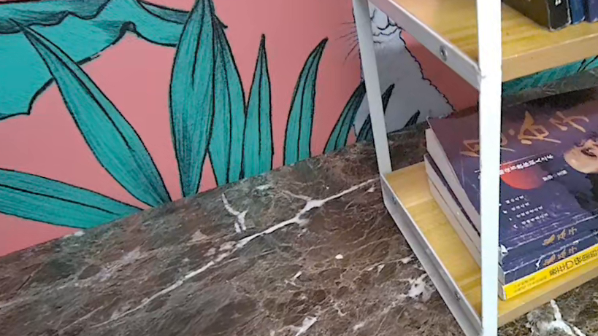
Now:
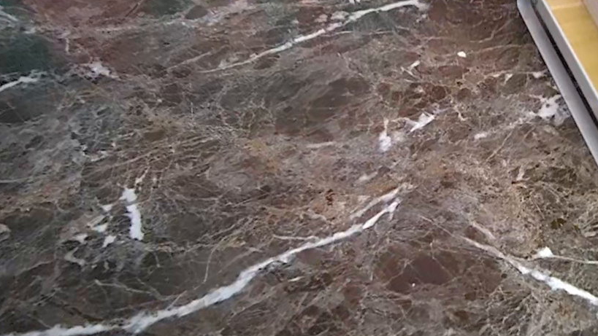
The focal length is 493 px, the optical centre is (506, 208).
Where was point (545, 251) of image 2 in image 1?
out of view
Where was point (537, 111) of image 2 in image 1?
[407, 292]
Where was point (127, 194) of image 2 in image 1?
out of view
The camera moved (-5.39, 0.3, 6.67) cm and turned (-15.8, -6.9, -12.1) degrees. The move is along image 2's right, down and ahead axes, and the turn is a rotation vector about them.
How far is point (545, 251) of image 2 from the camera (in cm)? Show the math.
In image 1: out of view, so can't triangulate
Depth by eye: about 28.5 cm
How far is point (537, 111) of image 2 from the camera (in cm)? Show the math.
In image 1: (407, 292)
Lens distortion: small
Without the rotation = (407, 292) rotated by (15.8, 6.9, 12.1) degrees = (467, 140)
Disparity in x = 467 - 537 = -70 px
Pixels from centre = 467 - 506 = -39 px
Depth = (focal length * move right - pixels from centre * move ahead) / disparity = (493 * (-5.39) - (-39) * 6.67) / (-70) = (-2657.27 - (-260.13)) / (-70) = -2397.14 / (-70) = 34.2 cm
